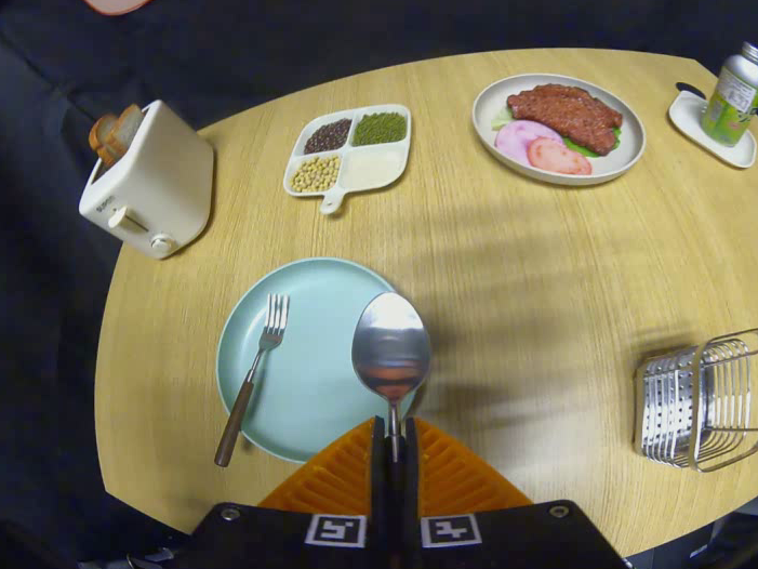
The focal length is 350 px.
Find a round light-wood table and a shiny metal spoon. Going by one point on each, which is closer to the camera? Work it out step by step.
Round light-wood table: pixel (560, 265), depth: about 30.1 cm
Shiny metal spoon: pixel (393, 356), depth: about 14.8 cm
Depths: 14.8 < 30.1
Closer: shiny metal spoon
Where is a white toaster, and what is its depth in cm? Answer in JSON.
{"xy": [149, 181], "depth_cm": 33.1}
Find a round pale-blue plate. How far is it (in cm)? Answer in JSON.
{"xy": [311, 396], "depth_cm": 30.7}
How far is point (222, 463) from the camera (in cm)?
25.2
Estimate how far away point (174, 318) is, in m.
0.40
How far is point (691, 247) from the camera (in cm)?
26.4
